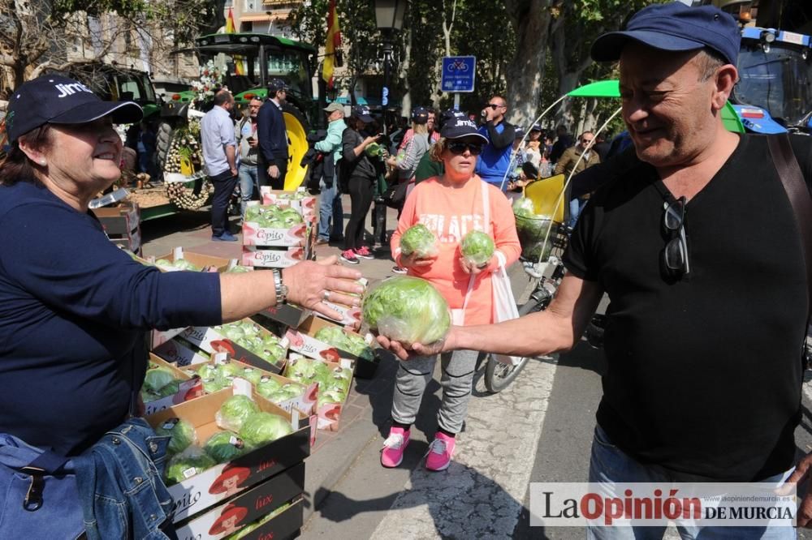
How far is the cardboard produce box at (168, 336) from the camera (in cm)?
359.2
